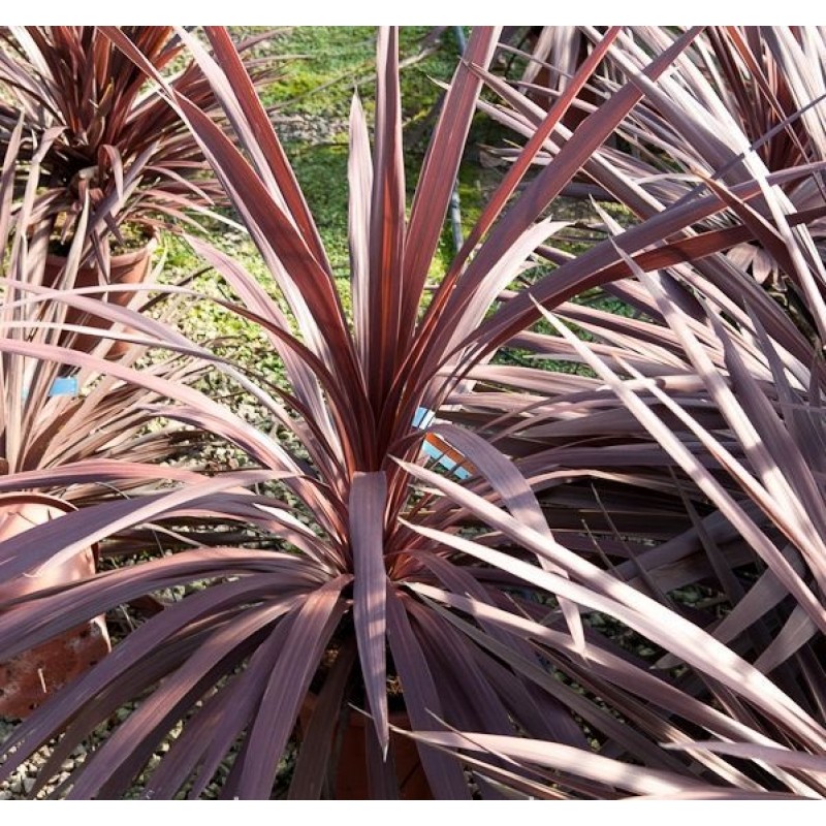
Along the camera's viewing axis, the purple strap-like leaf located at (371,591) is 166.2 centimeters out.
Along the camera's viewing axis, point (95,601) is 182.2 centimeters out.
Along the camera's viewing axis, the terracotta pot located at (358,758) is 207.6 centimeters out.
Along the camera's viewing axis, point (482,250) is 190.1 centimeters out.
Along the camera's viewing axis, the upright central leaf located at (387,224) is 191.6 centimeters out.
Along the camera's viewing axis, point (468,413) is 215.1 centimeters out.
